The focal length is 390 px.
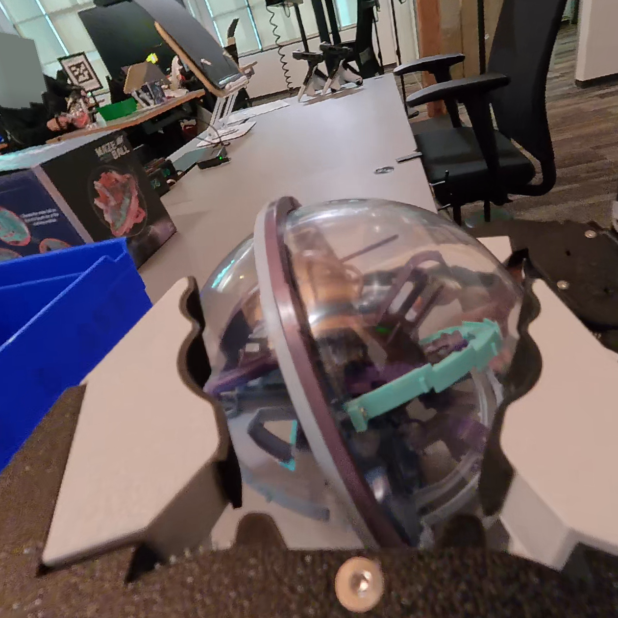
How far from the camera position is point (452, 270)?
0.134m

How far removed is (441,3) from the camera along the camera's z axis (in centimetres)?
452.3

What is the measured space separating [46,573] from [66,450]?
0.073 ft

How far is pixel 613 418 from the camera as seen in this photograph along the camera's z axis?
0.070 m

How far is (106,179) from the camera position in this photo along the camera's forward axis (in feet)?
1.895

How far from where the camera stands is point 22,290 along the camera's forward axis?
450mm

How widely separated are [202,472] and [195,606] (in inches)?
0.88

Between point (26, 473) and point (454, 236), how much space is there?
136mm

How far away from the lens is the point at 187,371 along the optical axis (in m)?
0.095

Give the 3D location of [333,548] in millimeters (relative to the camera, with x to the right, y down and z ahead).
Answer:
(15, 126, 206)

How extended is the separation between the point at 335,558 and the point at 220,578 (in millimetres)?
15

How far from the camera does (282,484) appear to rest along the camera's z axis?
136 millimetres

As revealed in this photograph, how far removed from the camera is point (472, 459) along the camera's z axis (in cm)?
12.1

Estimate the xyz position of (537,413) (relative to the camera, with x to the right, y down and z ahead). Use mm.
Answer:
(46, 21, 73)

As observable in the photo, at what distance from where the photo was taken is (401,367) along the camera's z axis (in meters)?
0.118

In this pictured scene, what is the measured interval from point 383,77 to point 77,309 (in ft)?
5.554

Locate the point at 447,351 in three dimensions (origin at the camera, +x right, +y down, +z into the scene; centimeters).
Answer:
(4.5, 1.4, 12.0)
